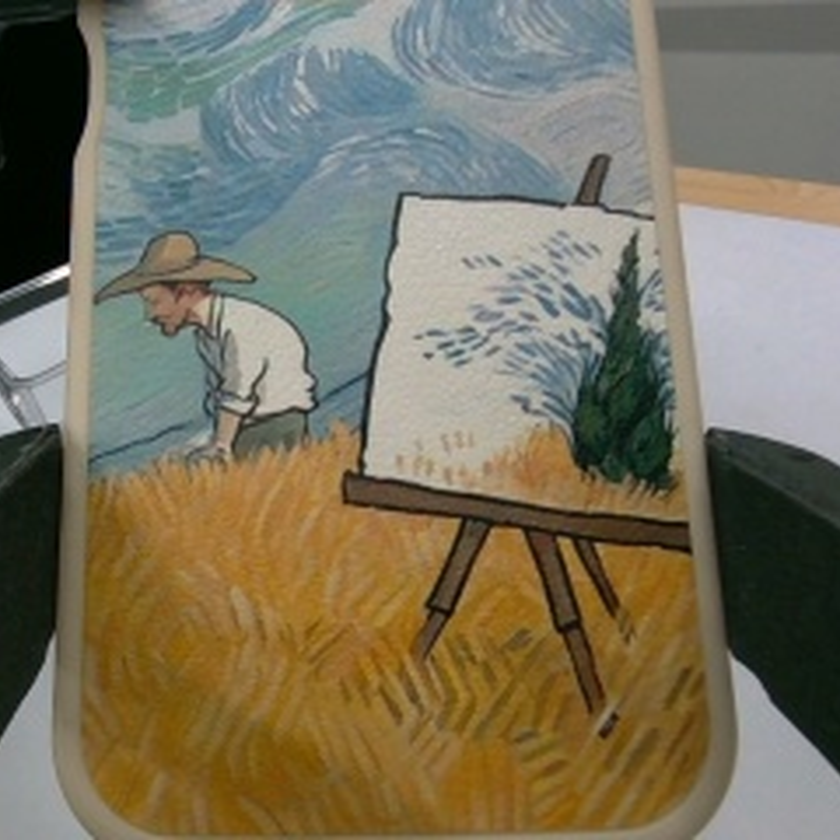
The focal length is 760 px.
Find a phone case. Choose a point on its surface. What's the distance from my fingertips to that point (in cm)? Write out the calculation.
Where the fingertips would meet: pixel (370, 463), depth: about 11.2 cm
Phone case: pixel (390, 624), depth: about 8.1 cm
Ahead = object depth - fingertip depth = 8.1 - 11.2 = -3.1 cm
Right of the fingertips: about 0.0 cm
Down from the fingertips: about 1.5 cm
Straight-line distance = sqrt(ahead^2 + right^2 + down^2) = sqrt((-3.1)^2 + 0.0^2 + 1.5^2) = 3.4 cm
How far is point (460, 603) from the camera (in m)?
0.082
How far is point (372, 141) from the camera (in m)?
0.093
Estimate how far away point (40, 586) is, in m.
0.083
